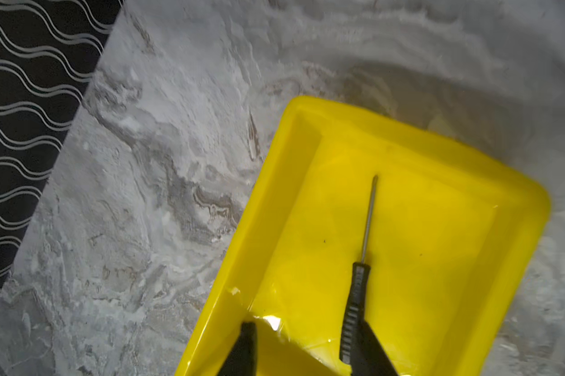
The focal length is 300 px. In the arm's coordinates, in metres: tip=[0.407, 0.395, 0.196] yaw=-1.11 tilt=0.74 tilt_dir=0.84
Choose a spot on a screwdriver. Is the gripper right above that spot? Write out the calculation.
Screwdriver: pixel (355, 306)
Where the gripper would land: (378, 279)
Offset right in the image ~ -0.019 m
Offset up in the image ~ -0.021 m
Image right, in the arm's axes = (cos(yaw), sin(yaw)) = (cos(-1.11), sin(-1.11)) = (0.445, -0.896)
Image up, in the arm's axes = (-sin(yaw), cos(yaw)) = (0.896, 0.445)
Move = offset right * image right + offset up * image up = -0.019 * (0.445, -0.896) + (-0.021) * (0.896, 0.445) = (-0.027, 0.008) m
Target = tip + move = (0.407, 0.395) + (-0.027, 0.008) = (0.380, 0.403) m
Length of the move = sqrt((-0.027)**2 + 0.008**2) = 0.028 m
Lined up (within 0.02 m)? 0.028 >= 0.02, so no
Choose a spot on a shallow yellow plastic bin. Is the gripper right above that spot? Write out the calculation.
Shallow yellow plastic bin: pixel (461, 214)
Where the gripper would land: (378, 279)
Offset right in the image ~ 0.070 m
Offset up in the image ~ 0.051 m
Image right, in the arm's axes = (cos(yaw), sin(yaw)) = (cos(-1.11), sin(-1.11)) = (0.445, -0.896)
Image up, in the arm's axes = (-sin(yaw), cos(yaw)) = (0.896, 0.445)
Move = offset right * image right + offset up * image up = 0.070 * (0.445, -0.896) + 0.051 * (0.896, 0.445) = (0.077, -0.040) m
Target = tip + move = (0.407, 0.395) + (0.077, -0.040) = (0.484, 0.355) m
Length of the move = sqrt(0.077**2 + (-0.040)**2) = 0.087 m
Lined up (within 0.02 m)? 0.087 >= 0.02, so no
